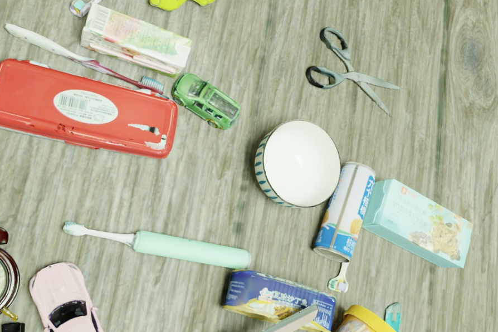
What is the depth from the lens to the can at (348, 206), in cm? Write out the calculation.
Edges: (360, 164), (330, 259)
Real size across the line of sight ≈ 14.0 cm
Apparent size = √((360 - 330)² + (259 - 164)²) = 100 px
Focal length ≈ 510 px
Distance from the camera = focal length · real size / apparent size = 510 · 14.0 / 100 = 71.4 cm
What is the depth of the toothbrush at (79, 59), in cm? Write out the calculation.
Edges: (4, 25), (163, 92)
Real size across the line of sight ≈ 20.4 cm
Apparent size = √((163 - 4)² + (92 - 25)²) = 173 px
Distance from the camera = focal length · real size / apparent size = 510 · 20.4 / 173 = 60.1 cm
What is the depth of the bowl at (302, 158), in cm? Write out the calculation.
Edges: (297, 120), (297, 208)
Real size across the line of sight ≈ 11.7 cm
Apparent size = 208 - 120 = 88 px
Distance from the camera = focal length · real size / apparent size = 510 · 11.7 / 88 = 67.8 cm
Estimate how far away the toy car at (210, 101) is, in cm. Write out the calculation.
Edges: (175, 81), (235, 121)
Real size across the line of sight ≈ 9.3 cm
Apparent size = √((235 - 175)² + (121 - 81)²) = 72 px
Distance from the camera = focal length · real size / apparent size = 510 · 9.3 / 72 = 65.9 cm
